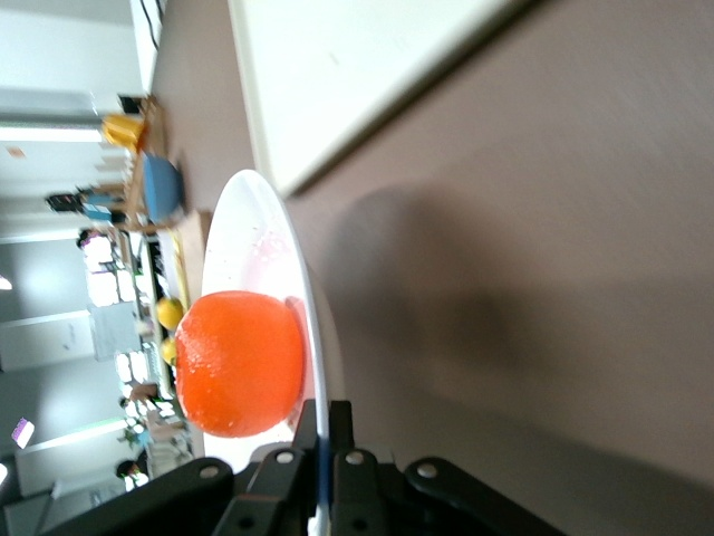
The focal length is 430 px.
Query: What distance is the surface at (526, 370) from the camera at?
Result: Estimated at 6.6 inches.
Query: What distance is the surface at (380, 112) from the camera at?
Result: Estimated at 8.7 inches.
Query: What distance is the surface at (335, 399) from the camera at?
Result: Estimated at 5.9 inches.
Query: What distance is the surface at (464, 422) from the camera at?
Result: Estimated at 8.0 inches.
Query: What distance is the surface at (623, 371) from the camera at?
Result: Estimated at 5.3 inches.
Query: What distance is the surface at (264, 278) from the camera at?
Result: Estimated at 9.7 inches.
